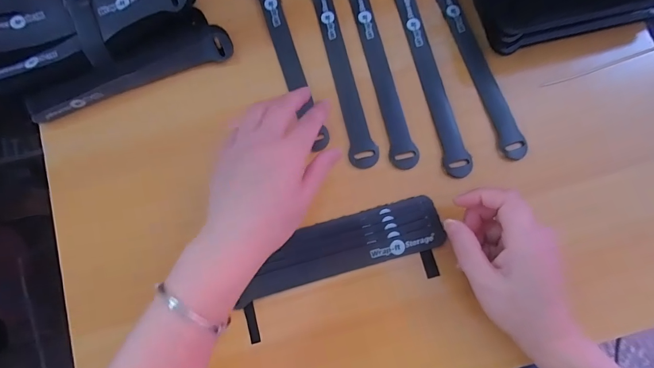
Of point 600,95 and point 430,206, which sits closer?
point 430,206

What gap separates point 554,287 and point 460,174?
117mm

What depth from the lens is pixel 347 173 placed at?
35.0 cm

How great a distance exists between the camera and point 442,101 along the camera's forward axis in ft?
1.200

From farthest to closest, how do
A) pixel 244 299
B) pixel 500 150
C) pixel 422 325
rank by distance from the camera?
pixel 422 325, pixel 500 150, pixel 244 299

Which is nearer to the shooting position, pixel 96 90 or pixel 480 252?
pixel 480 252

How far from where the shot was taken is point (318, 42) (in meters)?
0.384

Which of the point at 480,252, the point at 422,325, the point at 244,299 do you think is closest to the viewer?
the point at 480,252

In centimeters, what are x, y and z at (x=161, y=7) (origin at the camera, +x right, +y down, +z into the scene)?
(-15.3, -16.3, 34.6)

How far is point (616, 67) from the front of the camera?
1.429 feet

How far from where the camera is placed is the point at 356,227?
13.30 inches

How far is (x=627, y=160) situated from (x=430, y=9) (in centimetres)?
29.5

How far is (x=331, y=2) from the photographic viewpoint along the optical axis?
39.6 cm

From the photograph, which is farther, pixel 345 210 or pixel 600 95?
pixel 600 95

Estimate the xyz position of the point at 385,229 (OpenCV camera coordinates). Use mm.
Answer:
(52, 40, 334)

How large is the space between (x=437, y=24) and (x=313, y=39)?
128 mm

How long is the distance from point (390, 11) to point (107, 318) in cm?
41.1

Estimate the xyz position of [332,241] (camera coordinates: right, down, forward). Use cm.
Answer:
(0.5, 5.2, 33.8)

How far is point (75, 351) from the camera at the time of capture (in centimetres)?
32.0

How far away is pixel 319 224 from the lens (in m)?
0.339

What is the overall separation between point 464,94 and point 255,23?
22.4 centimetres

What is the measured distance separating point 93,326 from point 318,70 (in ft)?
1.050

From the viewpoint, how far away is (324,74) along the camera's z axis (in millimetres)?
375
